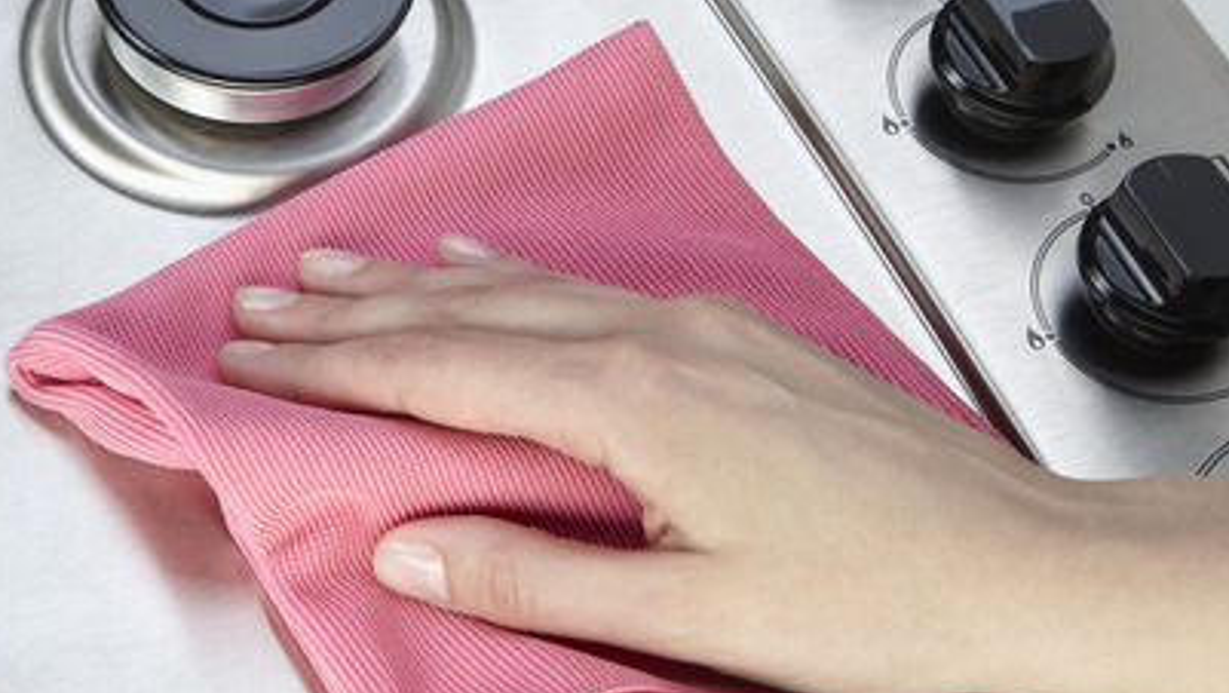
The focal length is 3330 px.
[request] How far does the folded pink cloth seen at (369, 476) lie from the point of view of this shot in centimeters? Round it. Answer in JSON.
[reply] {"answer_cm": 68}
